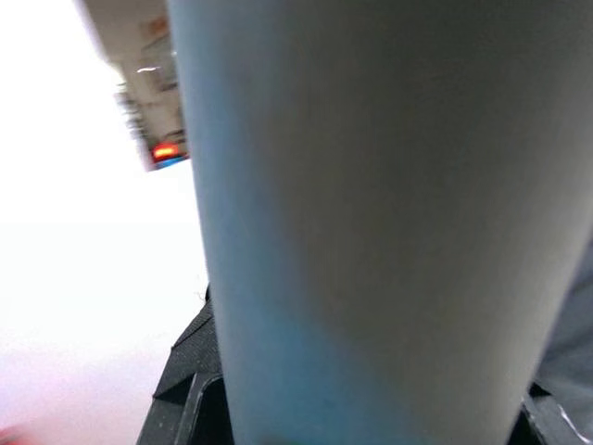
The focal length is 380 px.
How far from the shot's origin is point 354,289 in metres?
0.045

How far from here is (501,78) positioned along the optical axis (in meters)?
0.036

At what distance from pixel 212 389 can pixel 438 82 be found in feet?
0.188

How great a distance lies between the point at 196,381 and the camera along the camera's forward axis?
0.063 m

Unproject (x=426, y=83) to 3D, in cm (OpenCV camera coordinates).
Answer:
(1.3, -1.3, 3.6)

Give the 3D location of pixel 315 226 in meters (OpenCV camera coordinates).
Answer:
(0.002, 0.001, 0.042)

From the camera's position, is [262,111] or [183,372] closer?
[262,111]

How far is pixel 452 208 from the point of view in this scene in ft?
0.133

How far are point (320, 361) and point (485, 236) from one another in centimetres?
2.7

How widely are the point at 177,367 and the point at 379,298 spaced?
44 mm

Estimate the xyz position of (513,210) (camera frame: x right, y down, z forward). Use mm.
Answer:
(25, -1, 42)

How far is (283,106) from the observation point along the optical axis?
38mm

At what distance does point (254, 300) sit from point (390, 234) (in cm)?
2.1

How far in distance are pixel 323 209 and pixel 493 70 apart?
0.021 meters

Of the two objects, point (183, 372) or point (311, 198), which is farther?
point (183, 372)

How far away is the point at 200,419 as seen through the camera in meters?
0.060

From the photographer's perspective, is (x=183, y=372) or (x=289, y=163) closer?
(x=289, y=163)

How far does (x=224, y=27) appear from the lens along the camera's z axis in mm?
37

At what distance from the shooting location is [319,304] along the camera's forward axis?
47 millimetres

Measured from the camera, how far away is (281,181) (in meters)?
0.041
